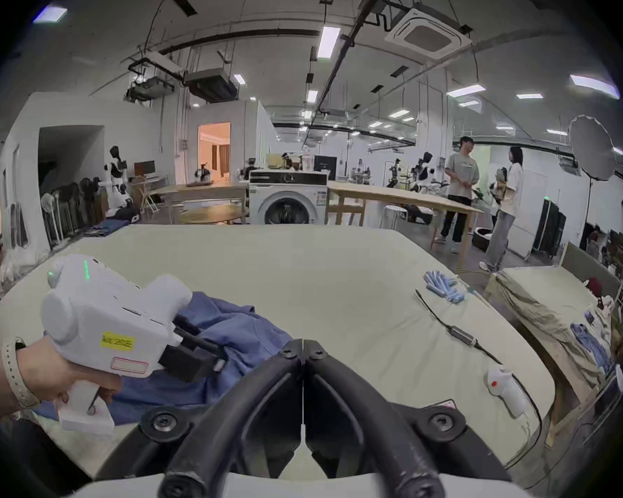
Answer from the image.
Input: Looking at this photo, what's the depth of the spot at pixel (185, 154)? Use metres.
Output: Its depth is about 5.046 metres.
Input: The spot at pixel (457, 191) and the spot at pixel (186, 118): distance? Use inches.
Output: ~283.4 inches
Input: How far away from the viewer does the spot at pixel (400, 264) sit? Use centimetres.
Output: Approximately 70.5 centimetres.
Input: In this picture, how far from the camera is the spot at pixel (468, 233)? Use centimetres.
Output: The spot at pixel (468, 233) sits about 180.4 centimetres away.
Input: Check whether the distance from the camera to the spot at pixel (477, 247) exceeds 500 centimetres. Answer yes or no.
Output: no
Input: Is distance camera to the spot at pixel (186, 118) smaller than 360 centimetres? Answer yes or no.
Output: no
